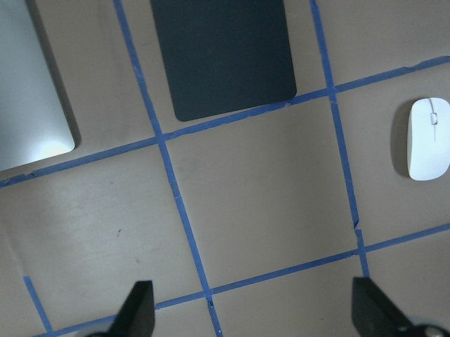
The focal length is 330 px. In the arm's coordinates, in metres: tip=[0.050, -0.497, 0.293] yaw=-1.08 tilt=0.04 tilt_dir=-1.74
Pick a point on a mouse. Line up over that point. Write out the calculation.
Mouse: at (429, 126)
Spot straight below the gripper: (228, 181)
Offset right in the picture ≈ 0.263 m
Offset up in the picture ≈ 0.072 m
Picture right, in the arm's axes = (cos(yaw), sin(yaw)) = (cos(-1.08), sin(-1.08)) = (0.471, -0.882)
Picture up, in the arm's axes = (-sin(yaw), cos(yaw)) = (0.882, 0.471)
Move = offset right * picture right + offset up * picture up = 0.263 * (0.471, -0.882) + 0.072 * (0.882, 0.471) = (0.187, -0.198) m
New position = tip + move = (0.050, -0.497) + (0.187, -0.198) = (0.237, -0.695) m
Length of the move = sqrt(0.187^2 + (-0.198)^2) = 0.272 m
Lined up before moving (within 0.02 m)? 0.272 >= 0.02, so no
